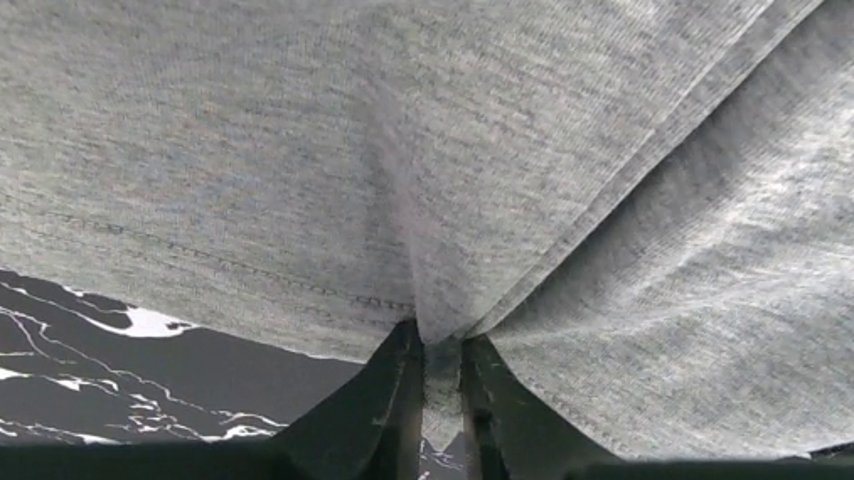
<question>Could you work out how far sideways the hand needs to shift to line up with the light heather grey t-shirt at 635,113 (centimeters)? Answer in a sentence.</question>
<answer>Centering the tool tip on the light heather grey t-shirt at 635,113 calls for a sideways translation of 3.2 centimeters to the right.</answer>
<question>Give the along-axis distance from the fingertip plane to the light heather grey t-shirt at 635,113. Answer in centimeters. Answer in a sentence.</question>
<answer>The remaining forward travel before the fingers are even with the light heather grey t-shirt at 635,113 is 0.6 centimeters.</answer>
